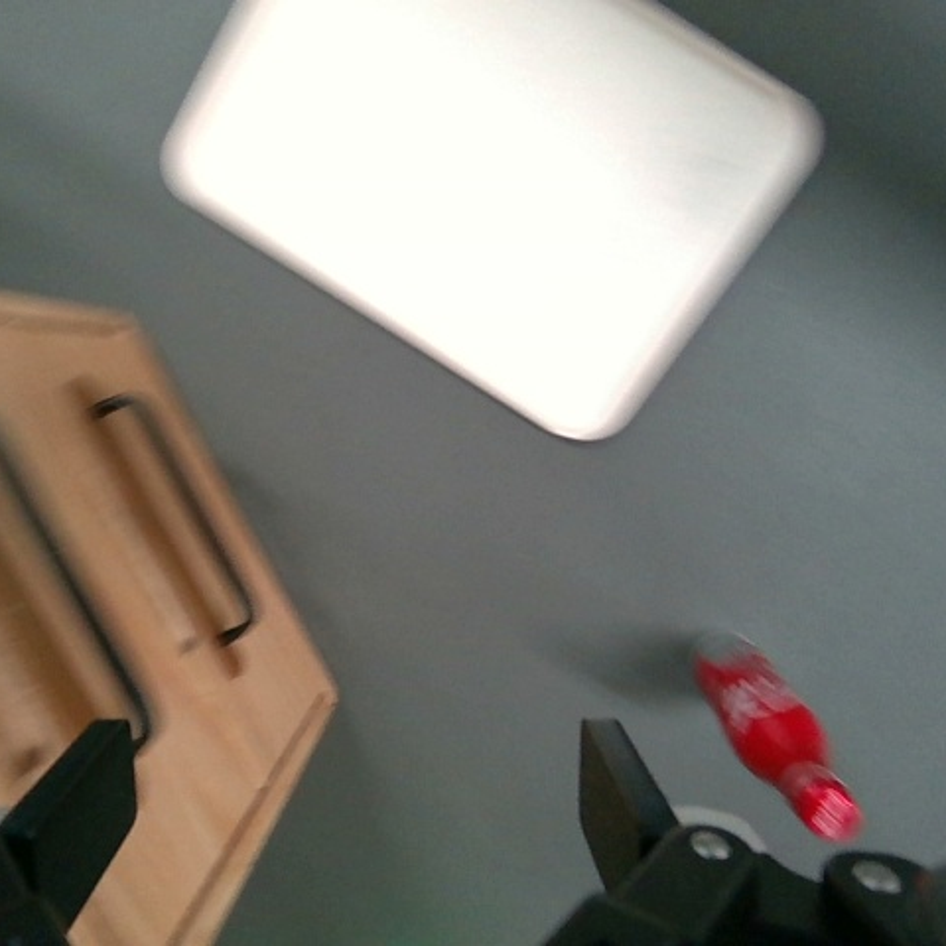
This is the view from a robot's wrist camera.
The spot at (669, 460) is 0.0cm above the table.
